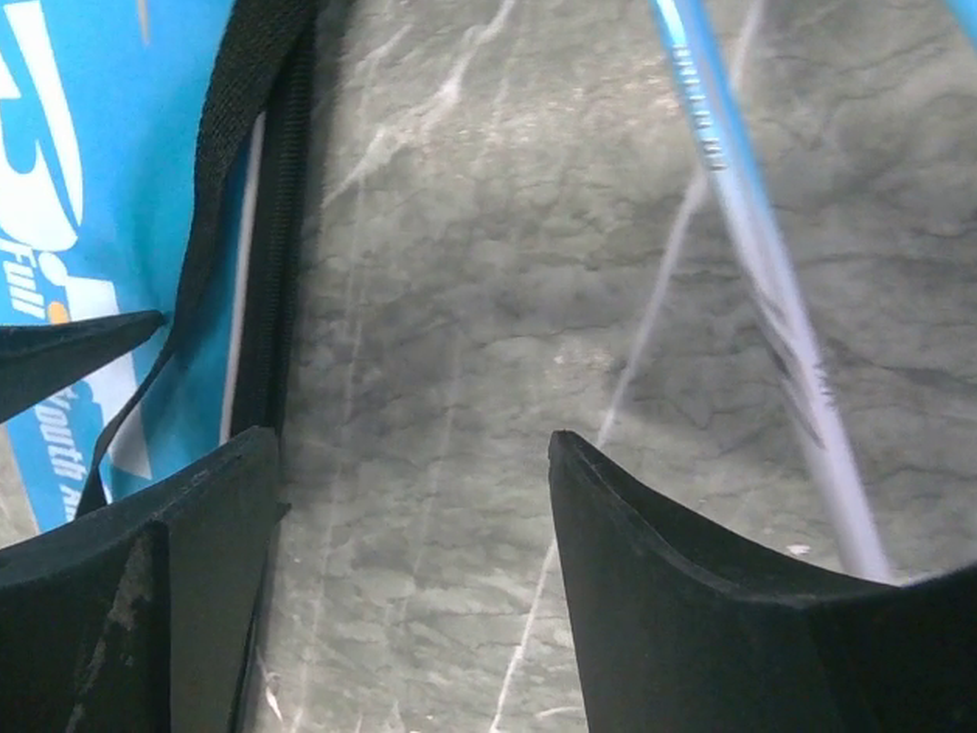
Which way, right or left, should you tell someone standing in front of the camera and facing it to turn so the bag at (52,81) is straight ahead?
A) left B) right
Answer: B) right
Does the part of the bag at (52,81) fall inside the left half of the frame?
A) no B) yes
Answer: B) yes
